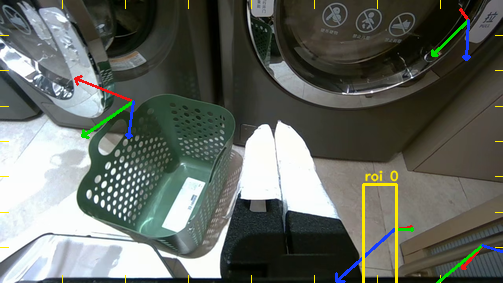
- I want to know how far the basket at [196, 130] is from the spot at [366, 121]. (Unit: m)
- 0.544 meters
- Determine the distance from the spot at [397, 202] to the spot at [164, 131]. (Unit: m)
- 0.853 meters
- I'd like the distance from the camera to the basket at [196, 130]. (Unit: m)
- 0.847 meters
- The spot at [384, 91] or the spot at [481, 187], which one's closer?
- The spot at [384, 91]
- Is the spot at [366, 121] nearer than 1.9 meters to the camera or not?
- Yep
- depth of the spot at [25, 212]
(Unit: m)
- 0.861 meters
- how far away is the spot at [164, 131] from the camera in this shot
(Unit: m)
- 0.839 meters
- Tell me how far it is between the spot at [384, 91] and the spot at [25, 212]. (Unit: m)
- 1.197 meters
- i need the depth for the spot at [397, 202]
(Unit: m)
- 0.915 meters
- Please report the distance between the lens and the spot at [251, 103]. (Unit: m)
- 0.820 meters
